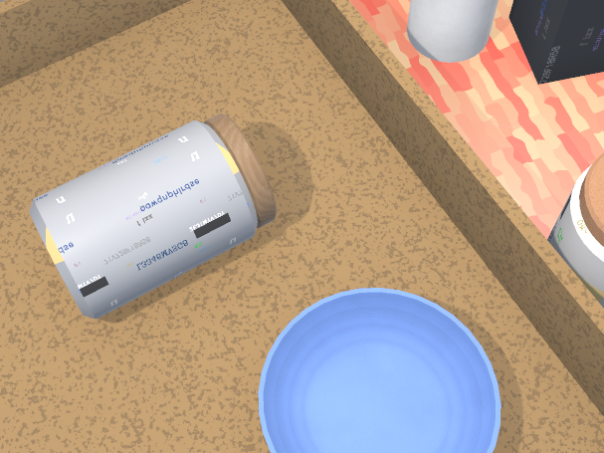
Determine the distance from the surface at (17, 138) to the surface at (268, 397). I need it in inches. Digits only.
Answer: 11.4
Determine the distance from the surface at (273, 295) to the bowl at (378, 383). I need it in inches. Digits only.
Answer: 3.7
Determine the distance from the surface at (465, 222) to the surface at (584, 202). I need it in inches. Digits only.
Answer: 4.5
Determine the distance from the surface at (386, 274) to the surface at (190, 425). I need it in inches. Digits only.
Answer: 6.6
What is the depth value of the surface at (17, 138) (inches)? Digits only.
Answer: 26.3
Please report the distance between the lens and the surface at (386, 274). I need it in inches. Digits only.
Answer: 24.0
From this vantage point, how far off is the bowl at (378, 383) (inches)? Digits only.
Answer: 22.4
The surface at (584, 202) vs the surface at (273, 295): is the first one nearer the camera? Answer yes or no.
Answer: yes
